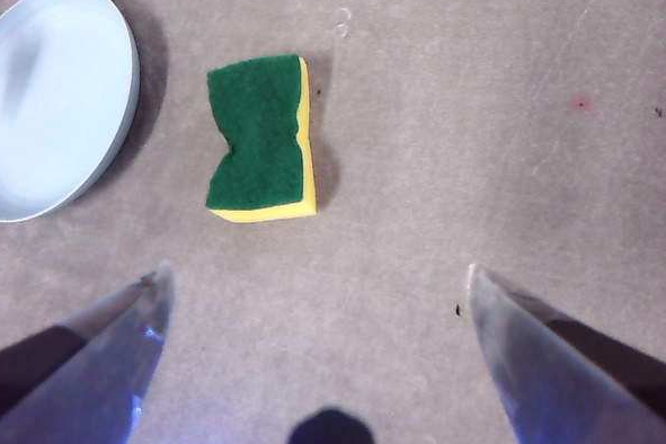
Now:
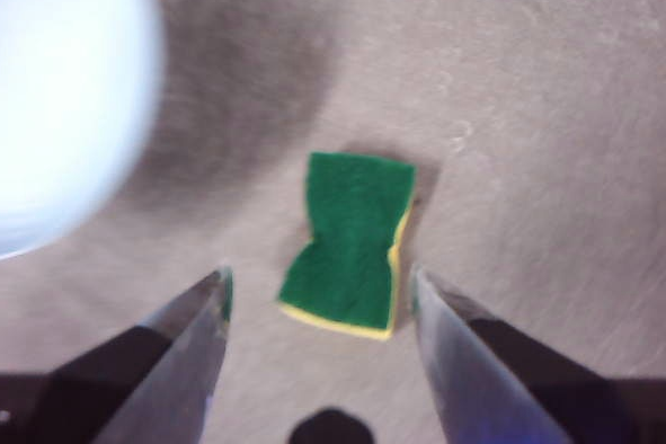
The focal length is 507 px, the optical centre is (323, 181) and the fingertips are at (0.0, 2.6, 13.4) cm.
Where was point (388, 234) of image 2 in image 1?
[290, 122]
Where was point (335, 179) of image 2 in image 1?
[231, 87]
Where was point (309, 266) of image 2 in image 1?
[228, 169]
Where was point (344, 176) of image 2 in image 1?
[238, 82]
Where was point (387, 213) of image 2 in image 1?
[283, 103]
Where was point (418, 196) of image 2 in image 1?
[319, 86]
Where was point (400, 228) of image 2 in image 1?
[301, 113]
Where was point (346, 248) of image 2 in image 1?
[255, 144]
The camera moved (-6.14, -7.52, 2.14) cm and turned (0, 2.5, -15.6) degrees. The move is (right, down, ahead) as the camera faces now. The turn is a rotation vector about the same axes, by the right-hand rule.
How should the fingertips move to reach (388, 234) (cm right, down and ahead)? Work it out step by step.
Match in image 1: (290, 122)
Lens distortion: small
Corrected for the turn = (290, 122) rotated by (0, -2.5, 15.6) degrees = (285, 112)
Disparity in y = 112 − 234 = -122 px
Pixels from centre = 112 − 181 = -69 px
Depth = (focal length × move down − pixels from centre × move ahead) ÷ disparity = (507 × (-7.52) − (-69) × 2.14) ÷ (-122) = (-3812.64 − (-147.66)) ÷ (-122) = -3664.98 ÷ (-122) = 30.0 cm
Right of the camera = (x − centre x) × depth ÷ focal length = (388 − 323) × 30.0 ÷ 507 = 3.8 cm
Down from the camera = (y − centre y) × depth ÷ focal length = (234 − 181) × 30.0 ÷ 507 = 3.1 cm
From the fingertips = (right, down, depth) − fingertips = (3.8, 3.1, 30.0) − (0.0, 2.6, 13.4) = (3.8, 0.5, 16.6) cm
Between the fingers? no
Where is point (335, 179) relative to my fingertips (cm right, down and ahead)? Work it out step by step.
Match in image 1: (231, 87)
Lens distortion: small
Corrected for the turn = (231, 87) rotated by (0, -2.5, 15.6) degrees = (237, 62)
Disparity in y = 62 − 179 = -117 px
Pixels from centre = 62 − 181 = -119 px
Depth = (focal length × move down − pixels from centre × move ahead) ÷ disparity = (507 × (-7.52) − (-119) × 2.14) ÷ (-117) = (-3812.64 − (-254.66)) ÷ (-117) = -3557.98 ÷ (-117) = 30.4 cm
Right of the camera = (x − centre x) × depth ÷ focal length = (335 − 323) × 30.4 ÷ 507 = 0.7 cm
Down from the camera = (y − centre y) × depth ÷ focal length = (179 − 181) × 30.4 ÷ 507 = -0.1 cm
From the fingertips = (right, down, depth) − fingertips = (0.7, -0.1, 30.4) − (0.0, 2.6, 13.4) = (0.7, -2.7, 17.0) cm
Between the fingers? no
